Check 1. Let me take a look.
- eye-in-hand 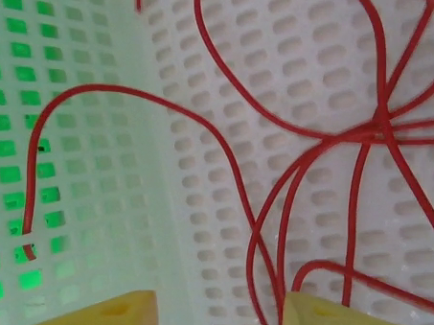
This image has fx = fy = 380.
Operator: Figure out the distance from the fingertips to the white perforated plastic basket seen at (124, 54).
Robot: 14.1cm.
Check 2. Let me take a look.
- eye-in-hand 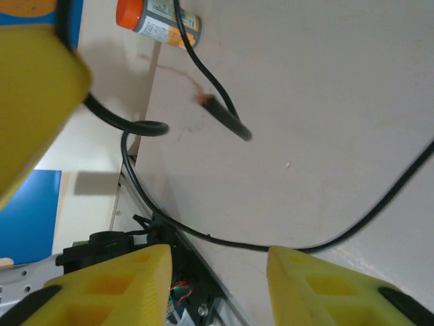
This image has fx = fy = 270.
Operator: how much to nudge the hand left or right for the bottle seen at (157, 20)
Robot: Left: 8.1cm.
